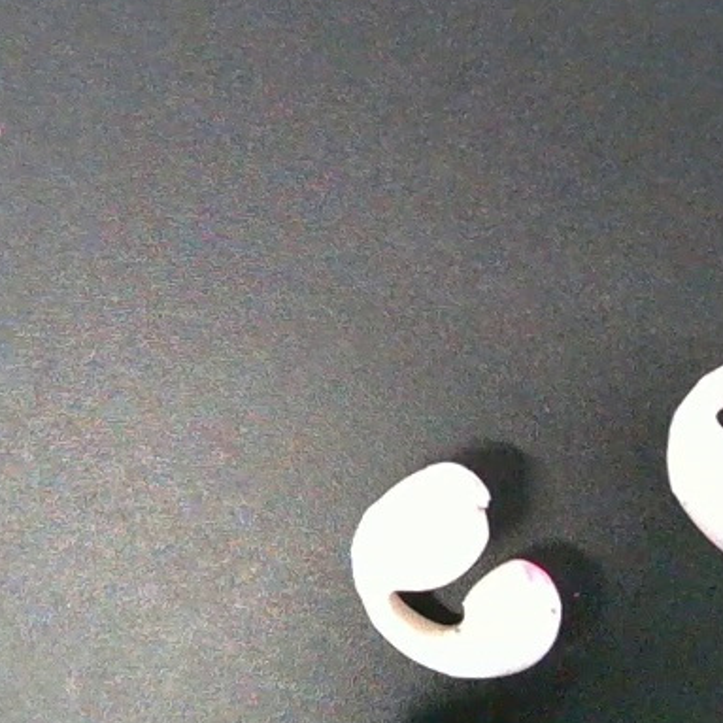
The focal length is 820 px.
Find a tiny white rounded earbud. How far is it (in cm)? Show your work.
Position in the image: (420, 540)
Opposite edges: (386, 494), (511, 673)
Size in the image = √((511 - 386)² + (673 - 494)²) = 218 px
Actual size ≈ 2.8 cm
Distance = focal length · actual size / size in the image = 820 · 2.8 / 218 = 10.5 cm
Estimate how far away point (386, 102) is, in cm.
11.7
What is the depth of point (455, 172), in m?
0.12
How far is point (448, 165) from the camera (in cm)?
11.5
